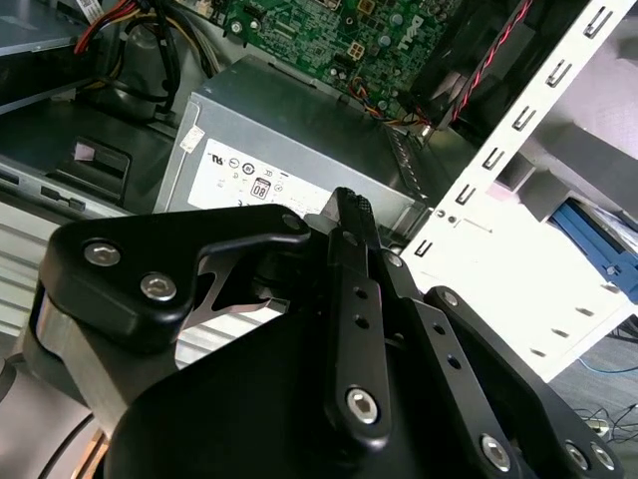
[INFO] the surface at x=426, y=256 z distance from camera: 22.3 cm
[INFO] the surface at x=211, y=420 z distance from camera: 5.9 cm
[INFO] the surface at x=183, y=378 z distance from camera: 6.4 cm
